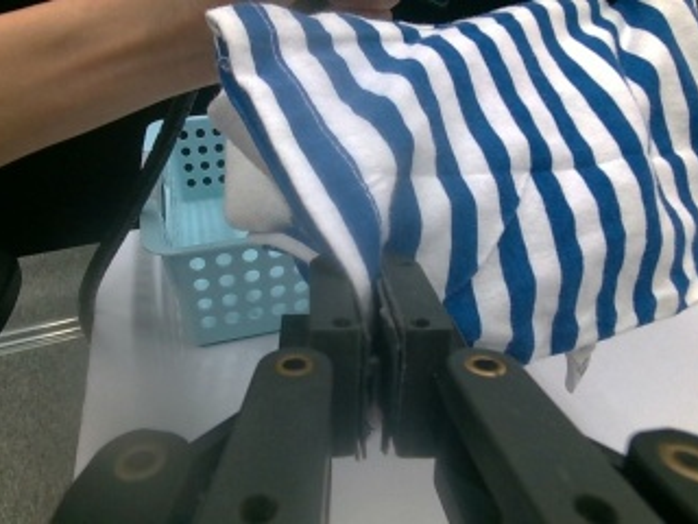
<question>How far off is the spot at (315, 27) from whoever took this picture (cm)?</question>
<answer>Close to 11.9 cm.</answer>
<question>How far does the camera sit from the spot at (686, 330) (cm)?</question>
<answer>It's about 33.6 cm away.</answer>
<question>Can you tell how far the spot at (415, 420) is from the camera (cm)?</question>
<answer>The spot at (415, 420) sits about 8.0 cm away.</answer>
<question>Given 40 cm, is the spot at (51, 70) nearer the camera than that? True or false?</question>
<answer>True.</answer>
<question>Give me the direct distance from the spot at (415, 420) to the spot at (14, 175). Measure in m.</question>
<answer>1.406 m or so.</answer>
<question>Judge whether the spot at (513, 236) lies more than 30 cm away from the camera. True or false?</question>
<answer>False.</answer>
